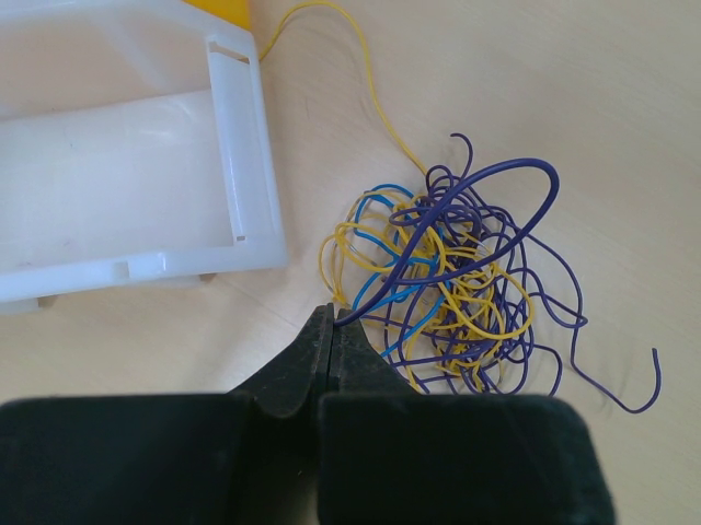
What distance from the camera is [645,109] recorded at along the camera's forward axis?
0.821 ft

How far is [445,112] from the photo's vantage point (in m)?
0.248

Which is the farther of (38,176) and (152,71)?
(38,176)

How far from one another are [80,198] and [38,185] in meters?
0.024

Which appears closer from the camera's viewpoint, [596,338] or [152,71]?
[152,71]

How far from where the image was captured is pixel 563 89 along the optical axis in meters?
0.250

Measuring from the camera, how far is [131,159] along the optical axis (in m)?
0.237

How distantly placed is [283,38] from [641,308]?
0.259 m

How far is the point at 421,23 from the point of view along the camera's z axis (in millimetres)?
251

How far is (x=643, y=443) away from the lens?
239mm

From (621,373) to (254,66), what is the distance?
0.849ft

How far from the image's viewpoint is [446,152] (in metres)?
0.246

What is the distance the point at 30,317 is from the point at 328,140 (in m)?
0.194

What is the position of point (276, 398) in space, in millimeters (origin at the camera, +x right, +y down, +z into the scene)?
(-13, 22, 73)

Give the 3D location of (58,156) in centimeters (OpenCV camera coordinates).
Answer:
(-16.3, -6.2, 23.5)

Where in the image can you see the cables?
(460, 296)

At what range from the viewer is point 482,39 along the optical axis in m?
0.251
